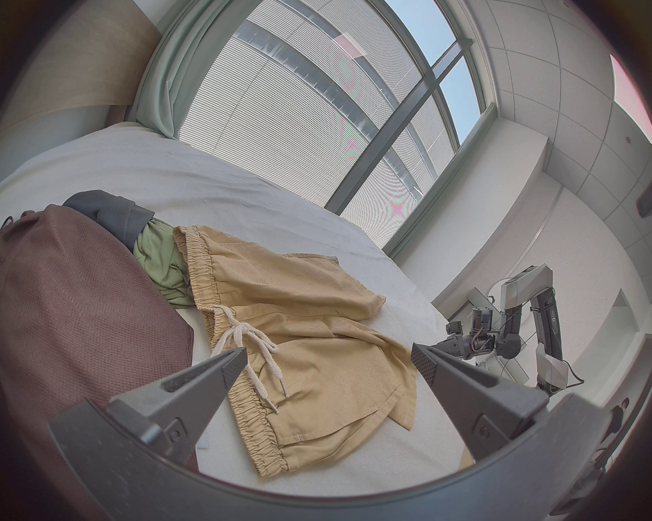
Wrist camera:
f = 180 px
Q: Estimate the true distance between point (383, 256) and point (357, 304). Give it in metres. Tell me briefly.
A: Around 0.998 m.
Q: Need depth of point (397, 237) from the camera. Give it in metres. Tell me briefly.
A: Roughly 2.004 m from the viewpoint.
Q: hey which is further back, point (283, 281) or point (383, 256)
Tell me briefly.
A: Farther: point (383, 256)
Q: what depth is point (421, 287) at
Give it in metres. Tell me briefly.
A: Maybe 1.887 m.
